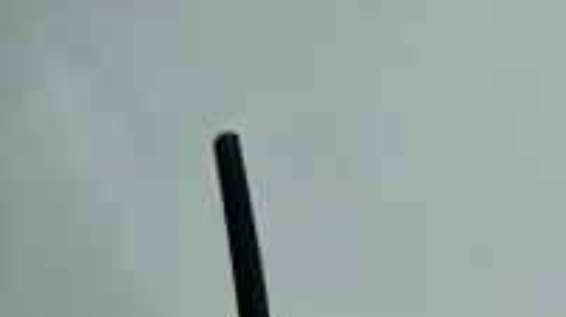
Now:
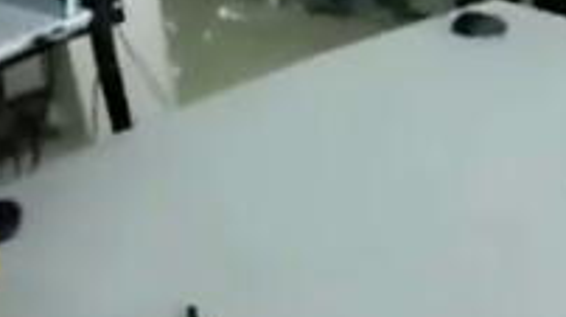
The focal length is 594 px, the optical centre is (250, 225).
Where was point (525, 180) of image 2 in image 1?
out of view
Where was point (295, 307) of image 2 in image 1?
[273, 312]
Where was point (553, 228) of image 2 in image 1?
out of view
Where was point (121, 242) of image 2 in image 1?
[25, 109]
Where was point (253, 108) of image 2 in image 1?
out of view
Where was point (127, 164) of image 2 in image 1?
out of view
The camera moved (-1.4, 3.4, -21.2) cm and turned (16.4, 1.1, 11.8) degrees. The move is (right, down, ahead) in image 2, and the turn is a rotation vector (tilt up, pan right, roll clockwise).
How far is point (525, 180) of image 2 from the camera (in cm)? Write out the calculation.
Same point in image 1: out of view, so can't triangulate
Depth by eye ~ 52.6 cm
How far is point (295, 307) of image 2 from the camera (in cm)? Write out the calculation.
Same point in image 1: (273, 312)
Lens distortion: small
With the camera's turn undone = (273, 312) rotated by (-16.4, -1.1, -11.8) degrees = (300, 491)
Shift in y = 491 - 307 = 184 px
Pixels from centre = 491 - 225 = 266 px
Depth = (focal length * move down - pixels from centre * move ahead) / shift = (594 * 3.4 - 266 * (-21.2)) / 184 = (2019.6 - (-5639.2)) / 184 = 7658.8 / 184 = 41.6 cm
